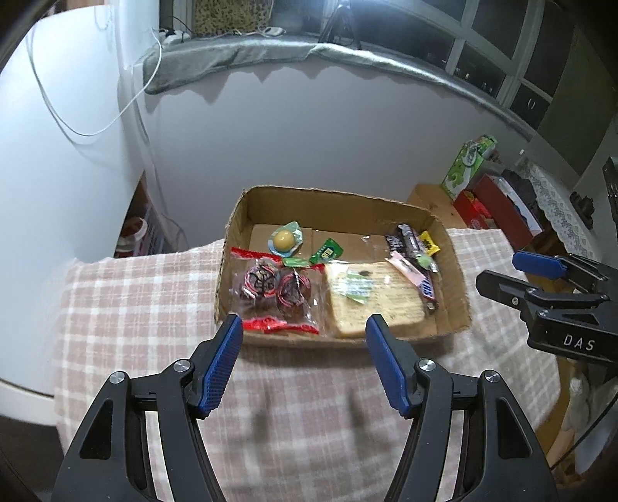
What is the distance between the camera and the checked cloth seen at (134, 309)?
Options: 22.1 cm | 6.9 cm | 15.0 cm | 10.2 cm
22.1 cm

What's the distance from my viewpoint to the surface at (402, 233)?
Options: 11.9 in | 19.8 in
11.9 in

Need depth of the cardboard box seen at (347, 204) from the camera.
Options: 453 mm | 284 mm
284 mm

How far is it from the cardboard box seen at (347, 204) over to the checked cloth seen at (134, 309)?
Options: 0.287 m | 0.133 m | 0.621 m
0.287 m

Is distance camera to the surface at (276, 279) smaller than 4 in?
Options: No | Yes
No

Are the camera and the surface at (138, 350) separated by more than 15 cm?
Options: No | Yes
Yes

